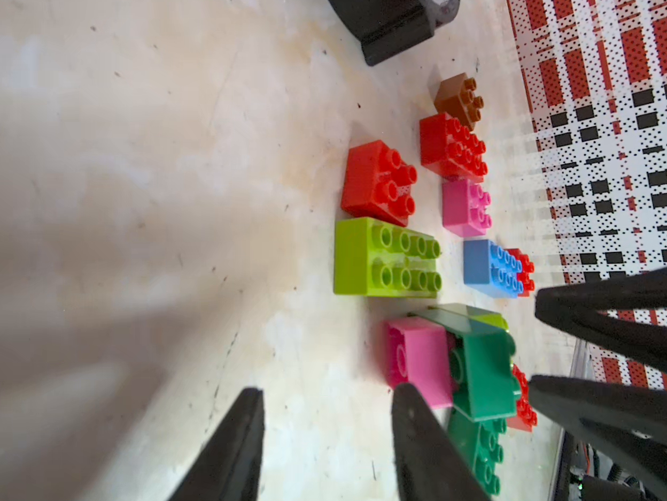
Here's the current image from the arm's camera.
Operator: Which border of the frame, left or right, lies furthest from the pink brick near (x=465, y=199)?
[1] left
[2] right
Robot: 1
Operator: To find the pink brick near (x=465, y=199) in a copy of this photo rotated 180 degrees, should you look on the right or left?
[1] right
[2] left
Robot: 2
